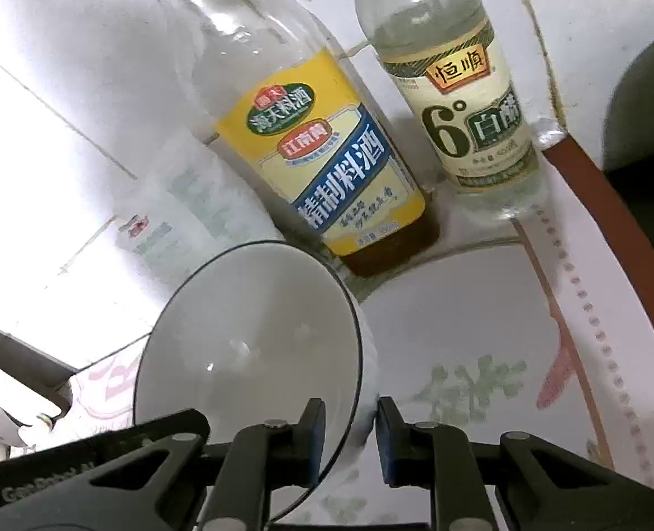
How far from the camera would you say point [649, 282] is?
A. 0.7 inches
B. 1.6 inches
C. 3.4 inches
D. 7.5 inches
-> D. 7.5 inches
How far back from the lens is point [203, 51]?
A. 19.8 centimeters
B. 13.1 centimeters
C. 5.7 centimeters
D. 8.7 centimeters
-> A. 19.8 centimeters
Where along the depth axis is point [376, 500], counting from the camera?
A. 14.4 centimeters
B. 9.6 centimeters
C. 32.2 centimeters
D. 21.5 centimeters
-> D. 21.5 centimeters
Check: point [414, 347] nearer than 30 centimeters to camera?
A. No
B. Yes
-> B. Yes
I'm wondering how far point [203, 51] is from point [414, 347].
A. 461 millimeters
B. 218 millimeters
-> B. 218 millimeters
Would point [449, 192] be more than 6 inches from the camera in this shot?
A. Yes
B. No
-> A. Yes
